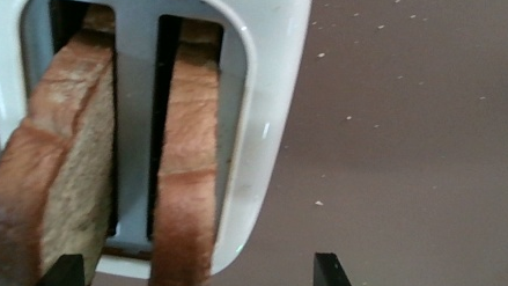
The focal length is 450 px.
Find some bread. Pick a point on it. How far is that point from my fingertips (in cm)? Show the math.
Where the fingertips would meet: at (200, 266), depth ≈ 16.4 cm
Bread: at (186, 174), depth ≈ 13.0 cm
Ahead = object depth − fingertip depth = 13.0 − 16.4 = -3.4 cm
Right of the fingertips ≈ -0.2 cm
Down from the fingertips ≈ -4.0 cm
Distance = √(ahead² + right² + down²) = √((-3.4)² + (-0.2)² + (-4.0)²) = 5.3 cm
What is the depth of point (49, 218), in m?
0.137
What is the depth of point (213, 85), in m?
0.165
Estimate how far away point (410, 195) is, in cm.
41.7
